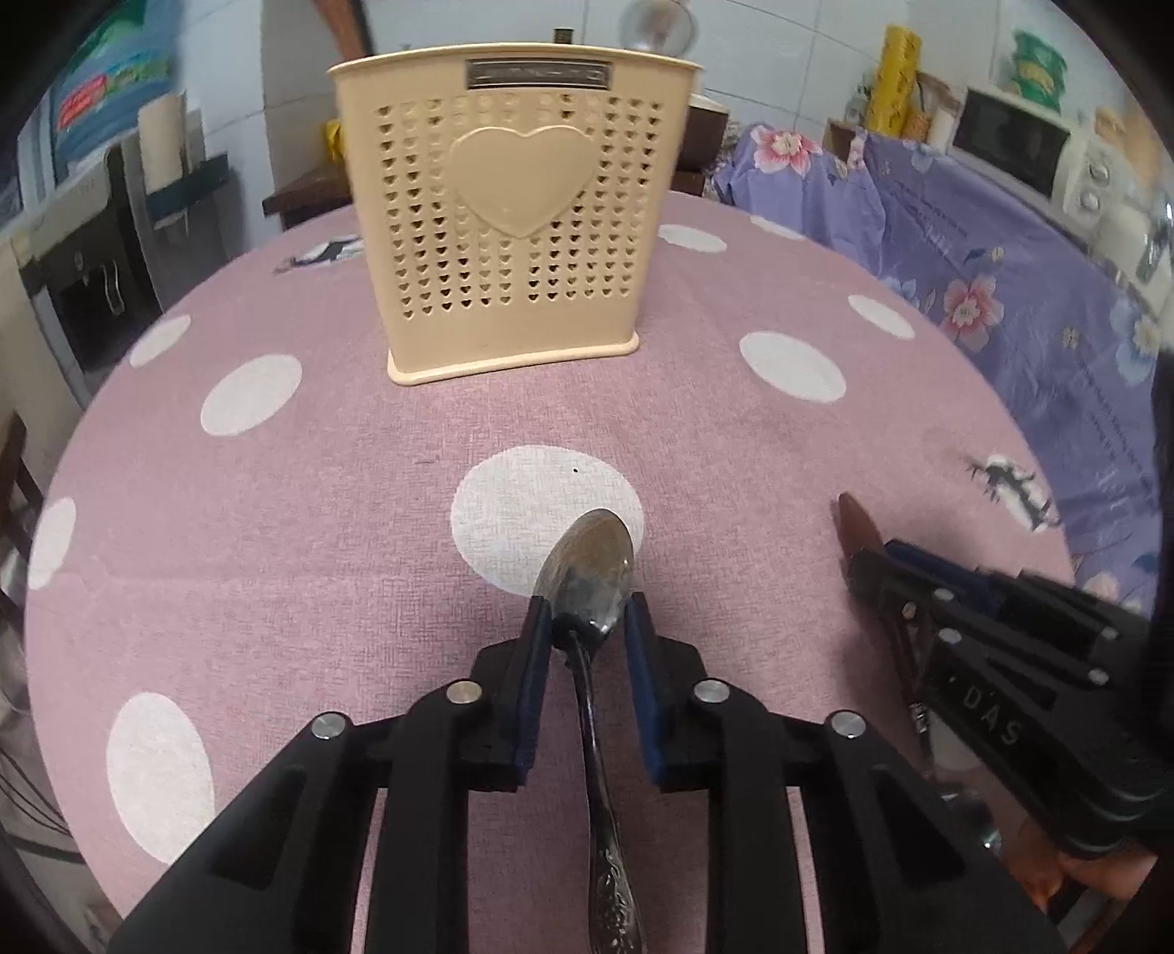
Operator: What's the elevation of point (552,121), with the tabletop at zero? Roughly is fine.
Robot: 12 centimetres
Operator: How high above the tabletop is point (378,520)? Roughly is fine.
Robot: 0 centimetres
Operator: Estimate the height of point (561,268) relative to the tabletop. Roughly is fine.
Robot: 5 centimetres
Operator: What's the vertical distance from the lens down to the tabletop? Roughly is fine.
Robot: 14 centimetres
